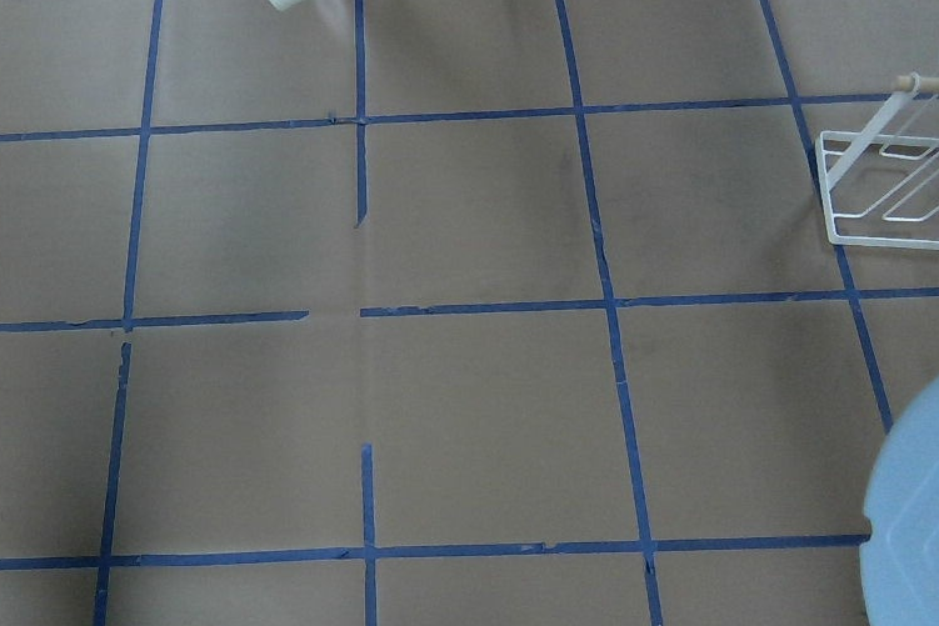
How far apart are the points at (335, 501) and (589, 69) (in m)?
0.569
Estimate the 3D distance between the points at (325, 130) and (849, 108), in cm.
57.1
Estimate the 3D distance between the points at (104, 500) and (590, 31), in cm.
74.6
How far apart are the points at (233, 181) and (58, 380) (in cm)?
28.1
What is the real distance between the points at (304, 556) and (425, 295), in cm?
28.6
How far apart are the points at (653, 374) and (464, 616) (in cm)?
29.3
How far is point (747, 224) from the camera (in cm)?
90.1
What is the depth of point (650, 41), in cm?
100.1
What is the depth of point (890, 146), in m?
0.914
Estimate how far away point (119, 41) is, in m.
1.047
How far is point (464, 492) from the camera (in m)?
0.804
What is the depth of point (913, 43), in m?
0.985
